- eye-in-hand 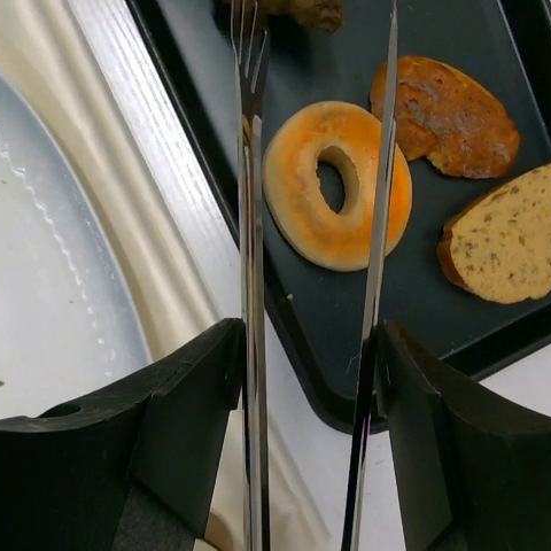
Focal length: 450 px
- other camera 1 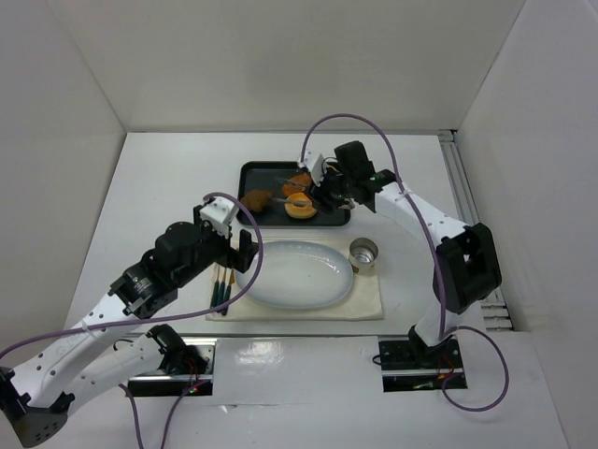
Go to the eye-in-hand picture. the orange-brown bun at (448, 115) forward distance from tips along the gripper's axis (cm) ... 16.2
